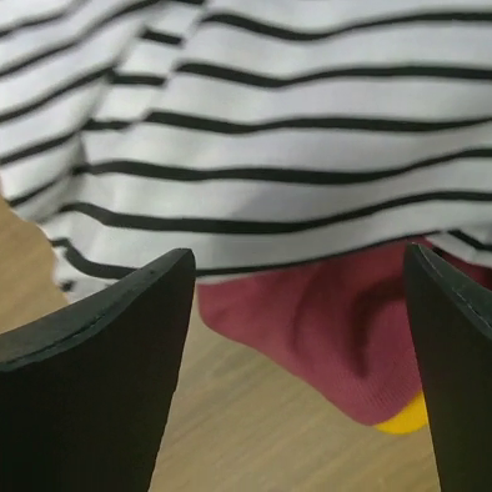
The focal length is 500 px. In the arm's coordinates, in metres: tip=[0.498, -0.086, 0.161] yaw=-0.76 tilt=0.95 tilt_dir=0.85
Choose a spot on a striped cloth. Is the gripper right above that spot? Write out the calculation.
Striped cloth: at (257, 80)
Going straight down, the gripper lands at: (308, 252)
Error right in the picture ≈ -0.015 m
Error up in the picture ≈ 0.063 m
Picture right, in the arm's axes = (cos(yaw), sin(yaw)) = (cos(-0.76), sin(-0.76)) = (0.725, -0.689)
Picture up, in the arm's axes = (-sin(yaw), cos(yaw)) = (0.689, 0.725)
Move = error right × picture right + error up × picture up = -0.015 × (0.725, -0.689) + 0.063 × (0.689, 0.725) = (0.033, 0.056) m
Target = tip + move = (0.498, -0.086) + (0.033, 0.056) = (0.531, -0.030) m
Length of the move = √(0.033² + 0.056²) = 0.065 m
Lined up (within 0.02 m)? 0.065 ≥ 0.02, so no
